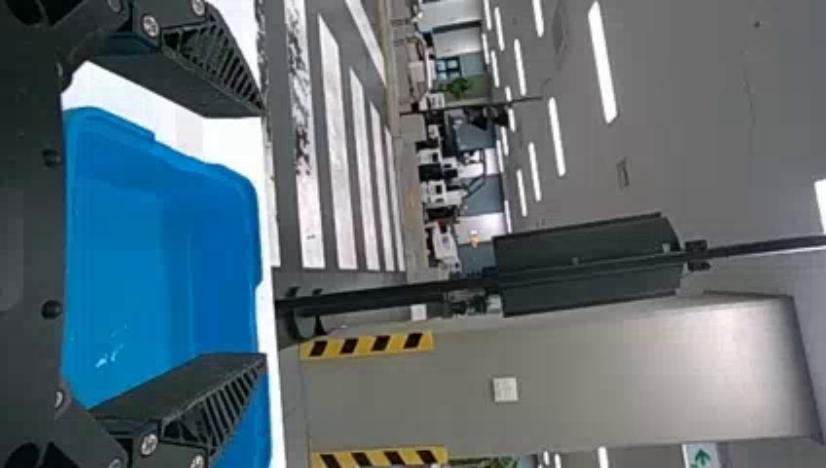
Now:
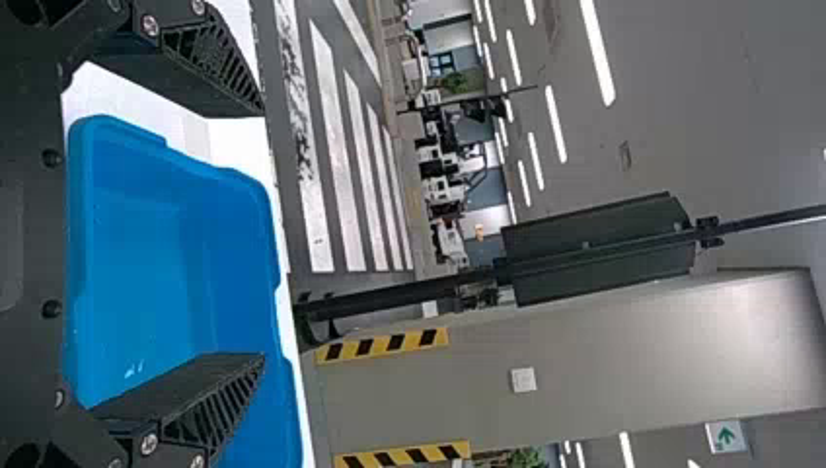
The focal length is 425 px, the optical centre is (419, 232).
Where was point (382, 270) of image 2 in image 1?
[374, 269]
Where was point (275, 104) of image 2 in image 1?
[277, 98]
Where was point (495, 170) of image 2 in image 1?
[494, 178]
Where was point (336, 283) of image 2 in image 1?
[326, 280]
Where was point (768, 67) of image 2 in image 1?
[767, 97]
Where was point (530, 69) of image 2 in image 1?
[536, 80]
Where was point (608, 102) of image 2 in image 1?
[609, 119]
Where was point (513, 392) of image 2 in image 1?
[494, 401]
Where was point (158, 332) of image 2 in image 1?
[135, 323]
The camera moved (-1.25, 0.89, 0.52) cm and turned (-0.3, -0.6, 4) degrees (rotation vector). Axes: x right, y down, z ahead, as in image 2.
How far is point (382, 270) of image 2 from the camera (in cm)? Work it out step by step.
Match in image 1: (374, 269)
Lens distortion: small
Corrected for the turn = (374, 269) rotated by (0.3, 0.6, -4) degrees = (381, 270)
Disparity in x = 381 - 382 = -1 px, too small to triangulate
Depth: about 457.2 cm
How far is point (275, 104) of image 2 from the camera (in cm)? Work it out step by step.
Match in image 1: (277, 98)
Lens distortion: small
Corrected for the turn = (277, 98) rotated by (0.3, 0.6, -4) degrees = (273, 106)
Disparity in x = 273 - 275 = -2 px, too small to triangulate
Depth: about 260.3 cm
